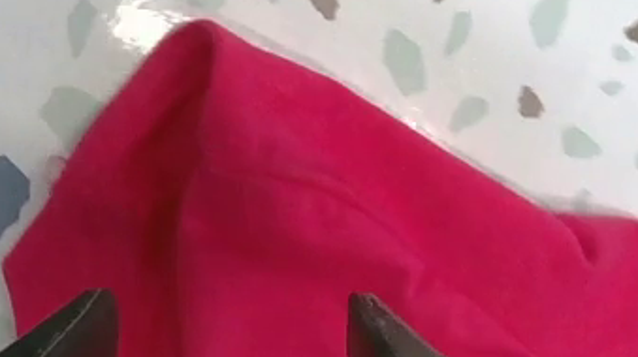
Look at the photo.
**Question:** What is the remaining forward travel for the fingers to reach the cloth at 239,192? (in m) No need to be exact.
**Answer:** Around 0.05 metres.

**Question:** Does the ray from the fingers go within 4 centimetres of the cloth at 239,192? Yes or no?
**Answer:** Yes.

